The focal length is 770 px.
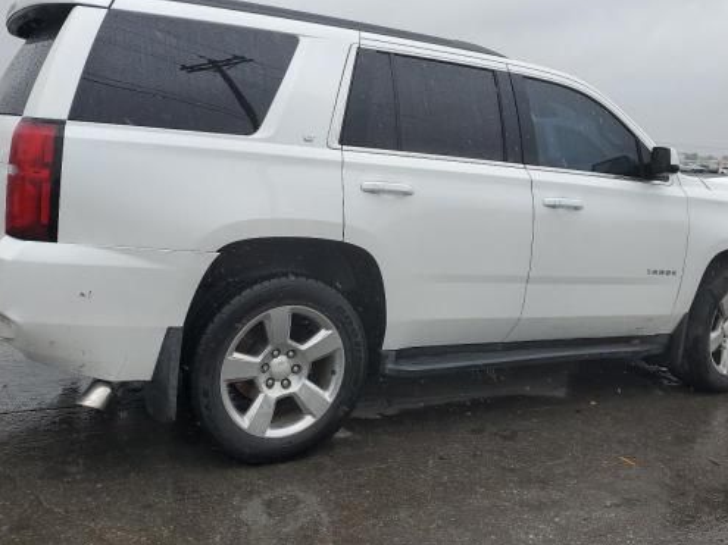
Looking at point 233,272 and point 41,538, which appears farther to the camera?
point 233,272

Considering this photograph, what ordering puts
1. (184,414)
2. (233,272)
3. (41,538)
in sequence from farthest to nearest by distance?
1. (184,414)
2. (233,272)
3. (41,538)

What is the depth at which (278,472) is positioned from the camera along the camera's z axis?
11.3 feet

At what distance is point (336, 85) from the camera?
347 cm

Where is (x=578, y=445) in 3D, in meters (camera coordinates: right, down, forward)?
(1.11, 0.90, 4.04)

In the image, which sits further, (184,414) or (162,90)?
(184,414)

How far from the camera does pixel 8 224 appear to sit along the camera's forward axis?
2.96 metres

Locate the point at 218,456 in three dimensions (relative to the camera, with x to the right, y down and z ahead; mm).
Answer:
(-663, 835, 3558)

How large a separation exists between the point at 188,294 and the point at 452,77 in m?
1.75

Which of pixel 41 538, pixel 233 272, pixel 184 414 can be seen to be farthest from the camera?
pixel 184 414

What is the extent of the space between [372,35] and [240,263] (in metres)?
1.27

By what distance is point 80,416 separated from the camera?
3.94 meters

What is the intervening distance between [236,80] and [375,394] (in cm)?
215

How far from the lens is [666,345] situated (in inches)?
190

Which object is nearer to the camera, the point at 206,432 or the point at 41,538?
the point at 41,538

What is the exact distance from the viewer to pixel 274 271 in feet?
11.1

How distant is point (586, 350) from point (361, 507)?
1845mm

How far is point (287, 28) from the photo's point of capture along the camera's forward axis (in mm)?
3435

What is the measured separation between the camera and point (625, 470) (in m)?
3.76

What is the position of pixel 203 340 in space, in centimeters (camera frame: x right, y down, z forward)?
(-66, 28, 320)

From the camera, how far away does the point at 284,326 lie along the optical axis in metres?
3.37

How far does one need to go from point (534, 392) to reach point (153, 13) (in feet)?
10.4

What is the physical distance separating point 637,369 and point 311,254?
10.3ft
